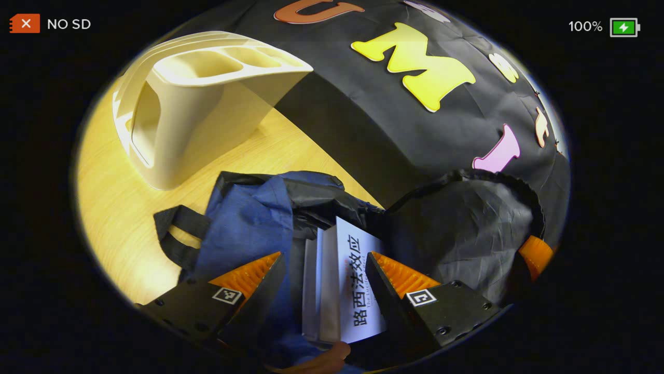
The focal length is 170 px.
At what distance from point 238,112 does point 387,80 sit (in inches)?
16.12

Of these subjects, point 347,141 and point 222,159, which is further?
point 347,141

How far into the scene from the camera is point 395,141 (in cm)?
43.1

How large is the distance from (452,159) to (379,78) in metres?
0.35

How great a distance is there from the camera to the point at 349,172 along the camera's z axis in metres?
0.52

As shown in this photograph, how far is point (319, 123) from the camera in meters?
0.44

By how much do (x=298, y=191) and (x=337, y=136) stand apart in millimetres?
320

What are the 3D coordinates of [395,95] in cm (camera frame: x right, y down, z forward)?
(18.0, -29.6, 36.3)

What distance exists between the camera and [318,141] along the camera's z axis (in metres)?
0.47

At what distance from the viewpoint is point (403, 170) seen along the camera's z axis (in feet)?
1.54

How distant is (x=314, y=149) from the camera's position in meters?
0.45

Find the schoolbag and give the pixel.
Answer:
(244,217)

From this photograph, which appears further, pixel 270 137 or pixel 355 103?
pixel 355 103

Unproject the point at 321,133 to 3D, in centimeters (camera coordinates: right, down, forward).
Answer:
(-2.7, -18.5, 45.3)

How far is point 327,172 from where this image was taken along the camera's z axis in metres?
0.43

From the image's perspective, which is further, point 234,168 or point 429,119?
point 429,119

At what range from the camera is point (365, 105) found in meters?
0.39

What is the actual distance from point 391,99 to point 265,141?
1.167ft

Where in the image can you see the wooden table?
[111, 208]

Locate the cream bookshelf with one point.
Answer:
(191, 98)
